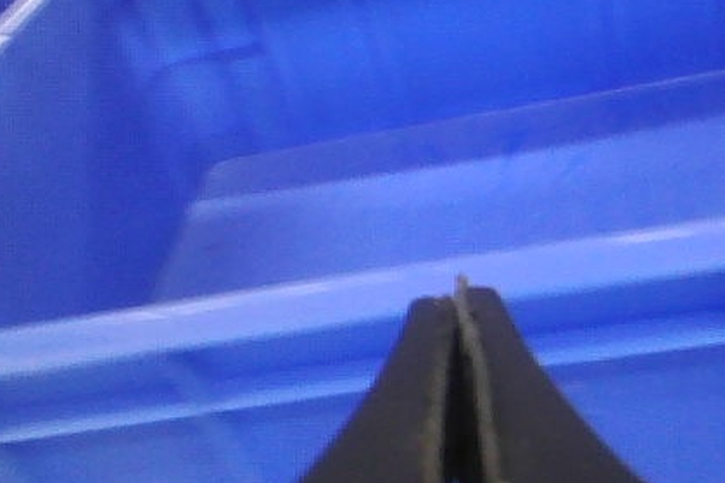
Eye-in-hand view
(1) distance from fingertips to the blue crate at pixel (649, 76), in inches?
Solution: about 16.0 inches
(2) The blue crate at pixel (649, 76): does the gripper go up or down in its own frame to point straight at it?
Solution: down
